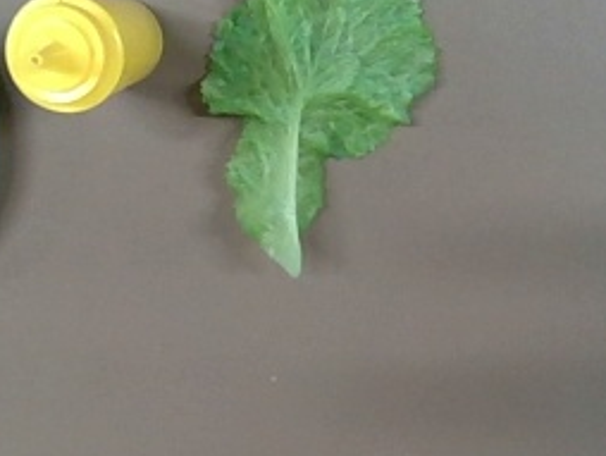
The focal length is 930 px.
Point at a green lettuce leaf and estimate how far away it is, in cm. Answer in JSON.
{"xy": [320, 58], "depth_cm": 48.7}
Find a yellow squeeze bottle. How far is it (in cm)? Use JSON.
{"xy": [77, 46], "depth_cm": 35.8}
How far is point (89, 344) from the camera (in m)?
0.55
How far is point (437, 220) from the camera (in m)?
0.53
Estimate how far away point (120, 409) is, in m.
0.56
